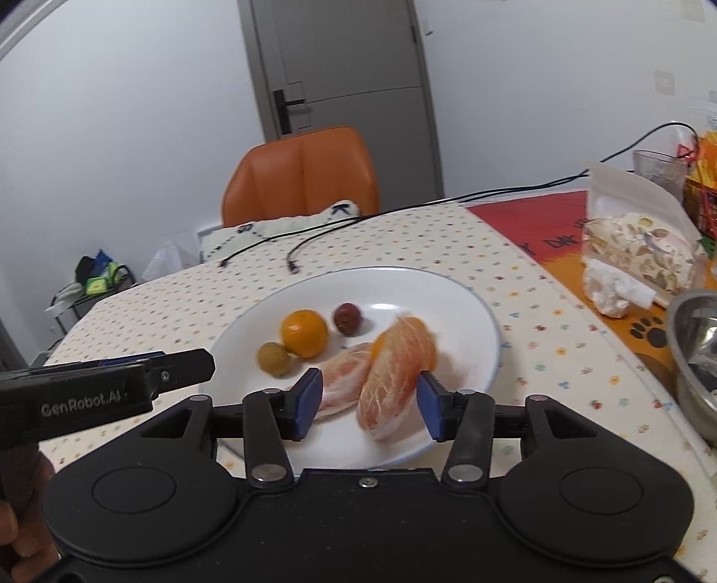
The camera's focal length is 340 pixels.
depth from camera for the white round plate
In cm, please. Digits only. 22.8
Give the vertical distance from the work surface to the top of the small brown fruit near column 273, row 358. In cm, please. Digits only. 2.9
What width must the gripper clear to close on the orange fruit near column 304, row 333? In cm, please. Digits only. 3.9
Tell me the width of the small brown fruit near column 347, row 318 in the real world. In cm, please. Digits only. 2.4
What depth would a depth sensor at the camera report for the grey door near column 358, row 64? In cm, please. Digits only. 141.0
